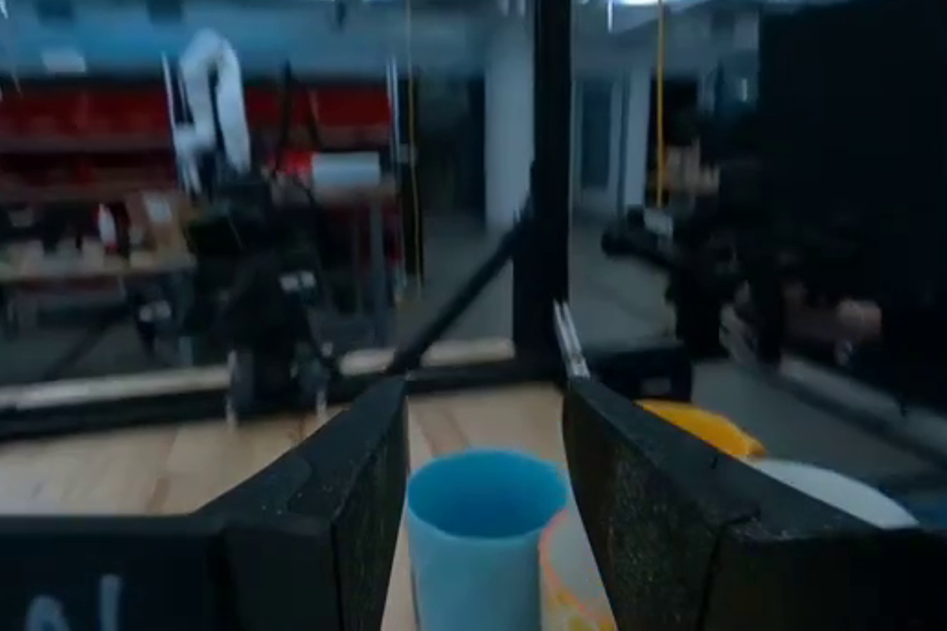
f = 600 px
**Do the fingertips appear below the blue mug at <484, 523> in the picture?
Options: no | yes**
no

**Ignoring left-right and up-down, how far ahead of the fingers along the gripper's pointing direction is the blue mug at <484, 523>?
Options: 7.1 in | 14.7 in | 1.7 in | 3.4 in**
7.1 in

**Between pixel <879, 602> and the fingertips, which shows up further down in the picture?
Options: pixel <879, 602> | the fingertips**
pixel <879, 602>

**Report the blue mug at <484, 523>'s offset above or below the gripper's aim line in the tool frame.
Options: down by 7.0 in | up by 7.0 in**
down by 7.0 in

